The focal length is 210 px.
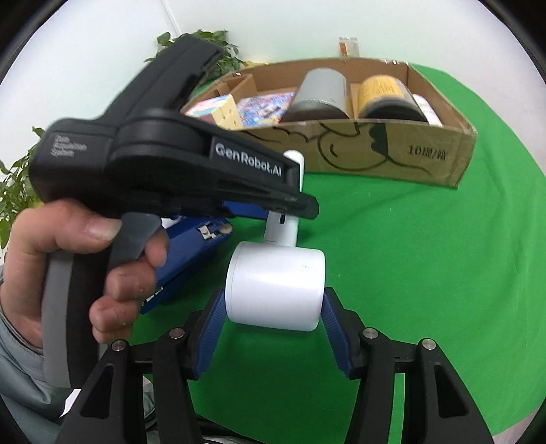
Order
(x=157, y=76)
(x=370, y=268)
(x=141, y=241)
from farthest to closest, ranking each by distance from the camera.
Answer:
(x=370, y=268), (x=141, y=241), (x=157, y=76)

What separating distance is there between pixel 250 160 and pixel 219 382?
0.17 m

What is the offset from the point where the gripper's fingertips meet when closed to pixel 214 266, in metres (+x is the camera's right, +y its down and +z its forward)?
(-0.061, -0.006, 0.076)

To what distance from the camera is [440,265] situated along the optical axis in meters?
0.15

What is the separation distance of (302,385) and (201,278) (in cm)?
13.9

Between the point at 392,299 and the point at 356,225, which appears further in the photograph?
the point at 356,225

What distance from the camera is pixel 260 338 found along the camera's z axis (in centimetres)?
15.8

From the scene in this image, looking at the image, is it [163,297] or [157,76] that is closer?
[157,76]

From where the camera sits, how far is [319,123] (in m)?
0.18

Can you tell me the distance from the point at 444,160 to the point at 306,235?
0.18 m

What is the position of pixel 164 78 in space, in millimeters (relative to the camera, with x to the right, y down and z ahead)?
(-51, -73, 67)

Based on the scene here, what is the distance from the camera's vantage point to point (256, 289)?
0.11 metres

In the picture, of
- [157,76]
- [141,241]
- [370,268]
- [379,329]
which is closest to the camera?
[157,76]

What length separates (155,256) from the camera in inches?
3.81

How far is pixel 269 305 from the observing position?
111 millimetres

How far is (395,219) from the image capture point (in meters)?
0.18

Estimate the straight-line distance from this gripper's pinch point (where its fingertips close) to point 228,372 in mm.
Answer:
89

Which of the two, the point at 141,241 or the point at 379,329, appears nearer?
the point at 141,241

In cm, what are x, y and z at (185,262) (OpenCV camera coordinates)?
(-7.9, 2.3, 17.6)

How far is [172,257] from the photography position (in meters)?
0.18

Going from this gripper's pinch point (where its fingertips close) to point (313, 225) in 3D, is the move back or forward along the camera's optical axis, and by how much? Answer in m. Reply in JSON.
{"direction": "forward", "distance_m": 0.074}

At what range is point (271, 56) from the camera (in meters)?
0.75

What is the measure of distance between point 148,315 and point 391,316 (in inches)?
9.46

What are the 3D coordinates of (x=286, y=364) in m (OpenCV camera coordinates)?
(0.010, 0.100, 0.142)

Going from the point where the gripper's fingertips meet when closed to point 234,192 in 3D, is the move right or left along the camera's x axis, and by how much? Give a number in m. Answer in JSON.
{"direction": "left", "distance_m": 0.020}

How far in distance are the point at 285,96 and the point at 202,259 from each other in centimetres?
30.0

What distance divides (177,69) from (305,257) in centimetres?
12.5
